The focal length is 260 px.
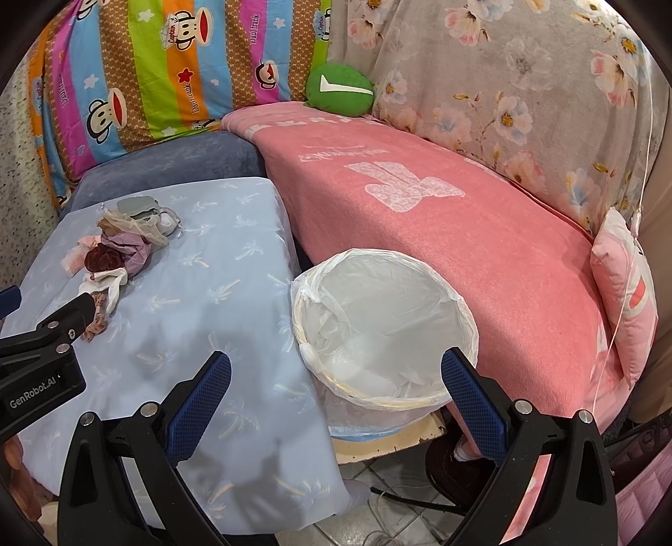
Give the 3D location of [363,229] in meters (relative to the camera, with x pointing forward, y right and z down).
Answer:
(0.480, 0.047, -0.100)

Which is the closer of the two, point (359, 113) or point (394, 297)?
point (394, 297)

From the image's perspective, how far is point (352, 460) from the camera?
1.299ft

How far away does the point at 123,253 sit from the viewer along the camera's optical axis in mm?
297

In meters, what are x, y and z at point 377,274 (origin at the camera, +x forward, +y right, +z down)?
(0.432, 0.066, -0.014)

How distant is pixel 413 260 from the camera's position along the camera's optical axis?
397mm

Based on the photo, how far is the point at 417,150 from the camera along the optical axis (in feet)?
2.58

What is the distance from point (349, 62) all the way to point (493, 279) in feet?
4.34

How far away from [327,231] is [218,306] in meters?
0.33

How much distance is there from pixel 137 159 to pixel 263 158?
52.3cm

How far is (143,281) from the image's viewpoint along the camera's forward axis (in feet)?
1.04

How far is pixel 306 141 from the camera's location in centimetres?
68.9

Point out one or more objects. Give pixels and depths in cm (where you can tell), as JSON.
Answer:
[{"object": "pink pillow", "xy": [626, 290]}, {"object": "pink blanket", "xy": [441, 219], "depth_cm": 47.1}, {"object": "bin", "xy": [382, 328], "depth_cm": 50.2}, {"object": "green cushion", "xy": [338, 90], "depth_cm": 102.3}]

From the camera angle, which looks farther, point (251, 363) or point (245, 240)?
point (245, 240)

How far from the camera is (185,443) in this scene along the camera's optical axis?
2.52 inches

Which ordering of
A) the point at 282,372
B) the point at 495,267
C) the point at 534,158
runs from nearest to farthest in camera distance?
the point at 282,372 < the point at 495,267 < the point at 534,158

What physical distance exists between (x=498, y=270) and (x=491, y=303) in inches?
3.47

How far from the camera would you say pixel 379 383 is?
0.48 m
